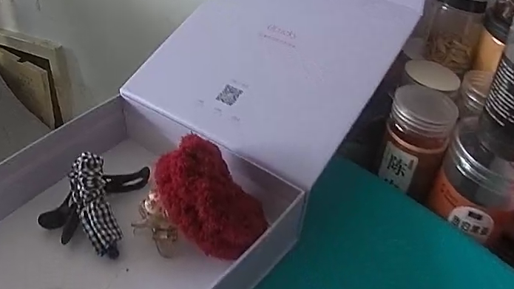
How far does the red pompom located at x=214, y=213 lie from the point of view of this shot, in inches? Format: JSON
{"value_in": 12.8}

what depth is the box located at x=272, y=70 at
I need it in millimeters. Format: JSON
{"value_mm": 415}

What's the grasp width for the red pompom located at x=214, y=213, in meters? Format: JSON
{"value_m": 0.055}

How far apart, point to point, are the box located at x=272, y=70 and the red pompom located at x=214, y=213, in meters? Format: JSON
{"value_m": 0.167}

